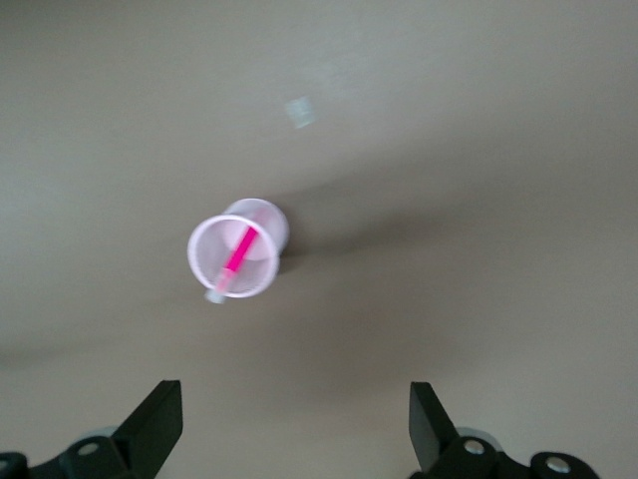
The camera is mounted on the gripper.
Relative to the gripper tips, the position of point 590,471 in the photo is lower.
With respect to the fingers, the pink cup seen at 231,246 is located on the left.
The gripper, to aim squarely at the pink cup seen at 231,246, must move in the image up.
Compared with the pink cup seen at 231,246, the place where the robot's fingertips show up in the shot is lower.
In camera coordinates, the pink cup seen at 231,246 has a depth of 48.2 cm.
